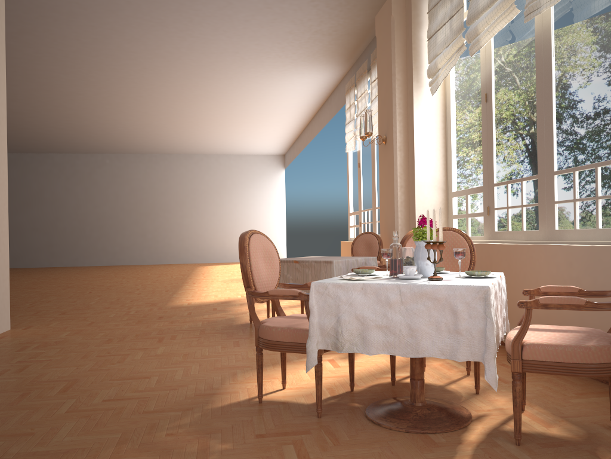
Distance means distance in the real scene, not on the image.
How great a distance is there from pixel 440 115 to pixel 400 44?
0.89m

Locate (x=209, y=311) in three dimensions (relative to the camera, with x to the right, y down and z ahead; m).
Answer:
(-1.18, 0.92, 6.50)

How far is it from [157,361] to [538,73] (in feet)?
11.5

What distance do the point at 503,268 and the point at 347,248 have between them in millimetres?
5166

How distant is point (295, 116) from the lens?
13.6 meters

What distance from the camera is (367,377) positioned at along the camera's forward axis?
130 inches

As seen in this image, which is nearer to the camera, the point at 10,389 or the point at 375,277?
the point at 375,277

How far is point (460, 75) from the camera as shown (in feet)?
17.0

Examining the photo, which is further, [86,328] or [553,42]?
[86,328]

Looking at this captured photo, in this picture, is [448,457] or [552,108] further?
[552,108]

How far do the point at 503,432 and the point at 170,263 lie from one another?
17878mm

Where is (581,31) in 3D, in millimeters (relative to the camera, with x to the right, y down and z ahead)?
(1801, -1333, 3454)

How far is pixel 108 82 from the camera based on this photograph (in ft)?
34.1

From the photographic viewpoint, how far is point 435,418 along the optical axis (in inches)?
96.6

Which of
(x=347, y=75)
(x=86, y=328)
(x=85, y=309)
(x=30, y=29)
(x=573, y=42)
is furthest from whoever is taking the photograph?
(x=347, y=75)

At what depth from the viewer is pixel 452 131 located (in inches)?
212

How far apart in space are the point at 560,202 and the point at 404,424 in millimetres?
2130

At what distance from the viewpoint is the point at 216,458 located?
2.13 metres

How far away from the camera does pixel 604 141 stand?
3.27m

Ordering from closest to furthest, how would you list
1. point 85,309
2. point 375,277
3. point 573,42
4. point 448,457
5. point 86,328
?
1. point 448,457
2. point 375,277
3. point 573,42
4. point 86,328
5. point 85,309

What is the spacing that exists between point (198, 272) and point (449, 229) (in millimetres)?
11192

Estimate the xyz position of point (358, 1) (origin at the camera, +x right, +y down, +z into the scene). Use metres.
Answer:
(0.70, -3.11, 7.04)

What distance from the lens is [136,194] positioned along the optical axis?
1909cm
